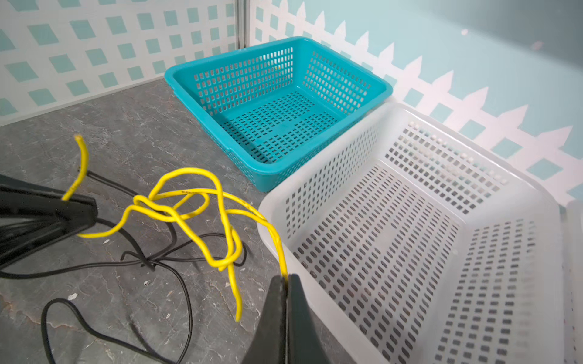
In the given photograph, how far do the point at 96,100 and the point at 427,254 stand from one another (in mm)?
664

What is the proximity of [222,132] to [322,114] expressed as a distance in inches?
11.66

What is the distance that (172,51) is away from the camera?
555 mm

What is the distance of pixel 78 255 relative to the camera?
251mm

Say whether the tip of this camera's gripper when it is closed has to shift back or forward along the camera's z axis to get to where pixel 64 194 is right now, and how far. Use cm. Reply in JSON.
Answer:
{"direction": "forward", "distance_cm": 3.7}

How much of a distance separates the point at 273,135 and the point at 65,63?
0.448 metres

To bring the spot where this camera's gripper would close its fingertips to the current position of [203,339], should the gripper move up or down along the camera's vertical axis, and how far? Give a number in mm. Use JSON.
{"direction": "down", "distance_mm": 119}

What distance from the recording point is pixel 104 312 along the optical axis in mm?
223

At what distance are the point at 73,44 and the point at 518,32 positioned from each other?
2.573 feet

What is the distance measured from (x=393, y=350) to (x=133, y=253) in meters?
0.333

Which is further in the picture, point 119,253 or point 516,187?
point 516,187

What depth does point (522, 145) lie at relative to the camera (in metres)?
0.356

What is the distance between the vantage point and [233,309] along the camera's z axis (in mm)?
242

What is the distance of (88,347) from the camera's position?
20.6 centimetres

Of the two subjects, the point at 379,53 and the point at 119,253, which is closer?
the point at 119,253

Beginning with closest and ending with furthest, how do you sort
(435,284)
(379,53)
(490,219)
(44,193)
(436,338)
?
1. (44,193)
2. (436,338)
3. (435,284)
4. (490,219)
5. (379,53)

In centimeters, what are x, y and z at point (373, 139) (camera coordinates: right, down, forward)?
(16.0, -5.8, 37.4)

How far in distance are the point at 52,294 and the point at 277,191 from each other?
272 millimetres

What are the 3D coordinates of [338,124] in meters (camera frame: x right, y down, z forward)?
(0.078, -0.070, 0.308)

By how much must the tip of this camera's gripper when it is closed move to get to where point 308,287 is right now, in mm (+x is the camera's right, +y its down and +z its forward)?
(19, 39, 76)

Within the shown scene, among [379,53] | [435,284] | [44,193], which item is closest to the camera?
[44,193]

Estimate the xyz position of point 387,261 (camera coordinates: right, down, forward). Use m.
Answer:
(0.149, 0.121, 0.302)

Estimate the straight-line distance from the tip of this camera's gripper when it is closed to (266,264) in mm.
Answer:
194

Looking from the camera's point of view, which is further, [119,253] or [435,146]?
[435,146]

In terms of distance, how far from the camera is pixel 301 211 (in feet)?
0.898

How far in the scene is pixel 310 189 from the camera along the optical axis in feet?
0.874

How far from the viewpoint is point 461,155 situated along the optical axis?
0.335 meters
